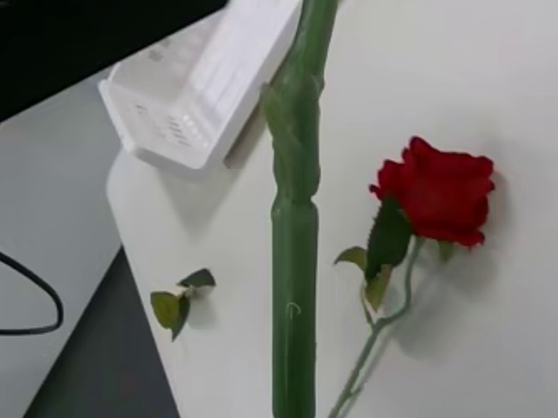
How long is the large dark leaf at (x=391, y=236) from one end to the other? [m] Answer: Maybe 0.048 metres.
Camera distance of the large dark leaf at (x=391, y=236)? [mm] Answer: Roughly 441 millimetres from the viewpoint.
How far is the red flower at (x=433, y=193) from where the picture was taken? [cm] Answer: Looks like 44.1 centimetres.
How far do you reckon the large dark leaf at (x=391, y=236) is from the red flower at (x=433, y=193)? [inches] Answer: About 1.6 inches apart.
